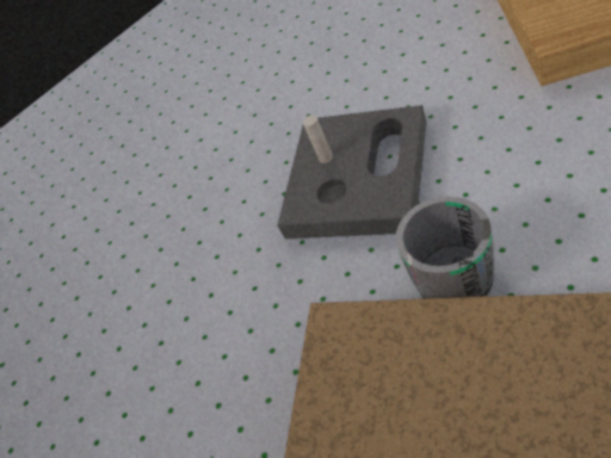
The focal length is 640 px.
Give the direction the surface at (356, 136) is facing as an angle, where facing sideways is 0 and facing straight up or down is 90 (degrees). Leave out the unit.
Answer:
90
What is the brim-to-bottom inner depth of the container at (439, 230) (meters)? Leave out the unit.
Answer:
0.028
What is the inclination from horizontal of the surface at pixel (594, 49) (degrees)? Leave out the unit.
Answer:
90
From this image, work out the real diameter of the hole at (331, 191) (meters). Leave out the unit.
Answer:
0.015
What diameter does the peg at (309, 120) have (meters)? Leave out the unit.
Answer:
0.007
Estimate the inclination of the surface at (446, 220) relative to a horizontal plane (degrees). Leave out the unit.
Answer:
88
